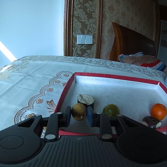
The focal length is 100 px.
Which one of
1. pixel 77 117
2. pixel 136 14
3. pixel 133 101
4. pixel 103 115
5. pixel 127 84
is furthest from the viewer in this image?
pixel 136 14

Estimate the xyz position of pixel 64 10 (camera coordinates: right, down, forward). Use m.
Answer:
(-0.154, -0.618, 0.629)

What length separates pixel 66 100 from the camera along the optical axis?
0.208 m

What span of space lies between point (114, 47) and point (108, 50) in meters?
0.094

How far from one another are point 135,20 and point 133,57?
0.816 metres

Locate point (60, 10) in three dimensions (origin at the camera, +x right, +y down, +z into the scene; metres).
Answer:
(-0.184, -0.627, 0.635)

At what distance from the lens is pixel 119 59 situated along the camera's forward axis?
1080 millimetres

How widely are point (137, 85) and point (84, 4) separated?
0.864 m

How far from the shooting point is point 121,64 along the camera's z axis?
0.519 metres

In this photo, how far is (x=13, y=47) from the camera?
60.3 centimetres

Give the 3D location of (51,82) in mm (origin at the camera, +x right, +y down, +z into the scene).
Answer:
(-103, -4, 296)

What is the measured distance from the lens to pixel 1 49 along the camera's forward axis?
0.546 metres

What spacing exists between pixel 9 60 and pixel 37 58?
0.348m

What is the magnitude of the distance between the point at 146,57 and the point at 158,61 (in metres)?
0.376

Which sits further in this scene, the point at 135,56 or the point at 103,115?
the point at 135,56

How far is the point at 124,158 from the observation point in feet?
0.124

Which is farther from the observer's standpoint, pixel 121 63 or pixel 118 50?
pixel 118 50

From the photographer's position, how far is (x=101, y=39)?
1024mm

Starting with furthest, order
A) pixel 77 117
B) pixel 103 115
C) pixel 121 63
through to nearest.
pixel 121 63
pixel 77 117
pixel 103 115

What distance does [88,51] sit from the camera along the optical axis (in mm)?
944

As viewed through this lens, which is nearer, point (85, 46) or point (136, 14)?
point (85, 46)

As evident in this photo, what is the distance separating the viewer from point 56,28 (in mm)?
703

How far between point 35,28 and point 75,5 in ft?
1.323
